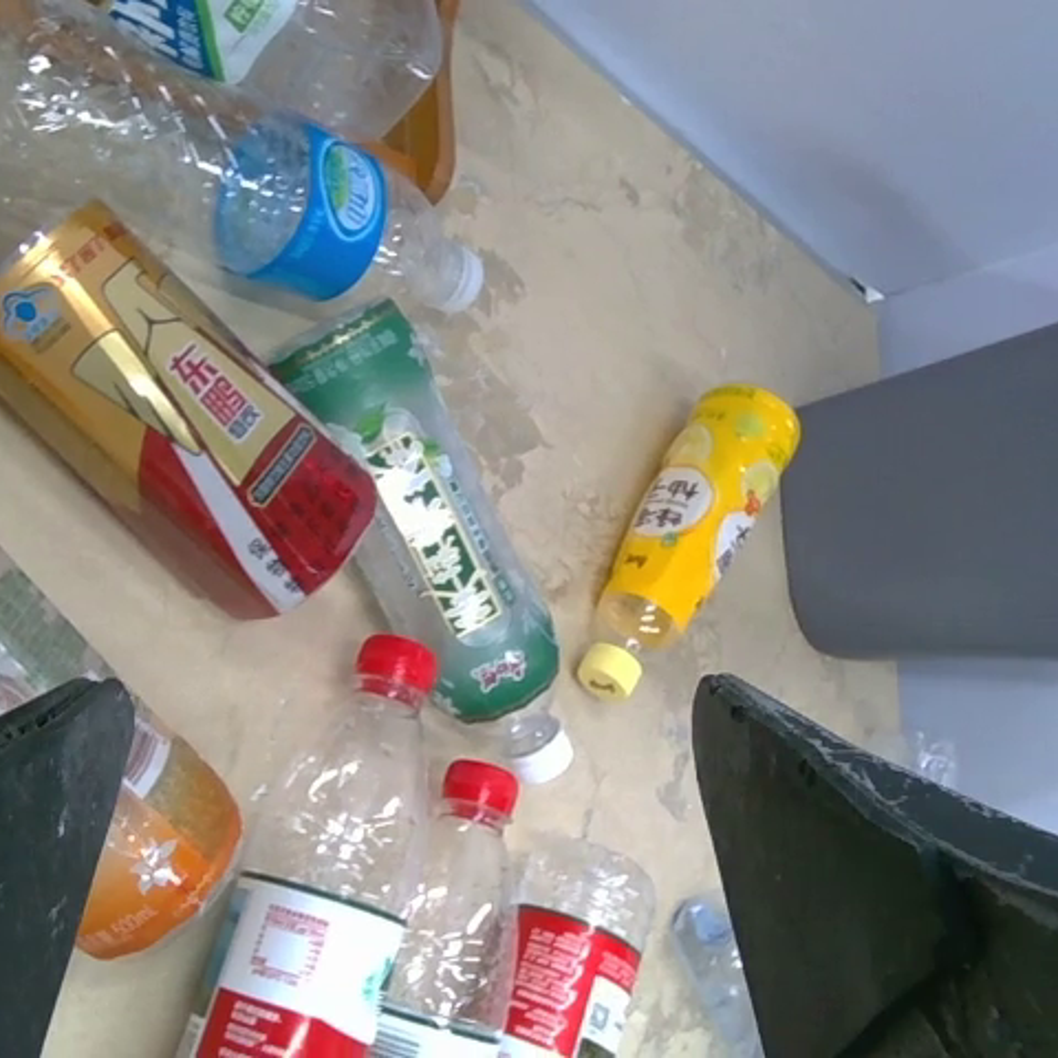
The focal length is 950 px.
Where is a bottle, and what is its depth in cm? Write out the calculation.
Pixel: (735, 446)
Edges: (635, 515), (726, 570)
Size in pixels = sqrt((726 - 635)^2 + (570 - 515)^2) = 106 px
Physical size: about 5.8 cm
Depth = focal length * physical size / size in pixels = 950 * 5.8 / 106 = 52.0 cm
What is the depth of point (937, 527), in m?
0.621
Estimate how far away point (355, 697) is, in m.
0.368
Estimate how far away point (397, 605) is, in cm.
39.2
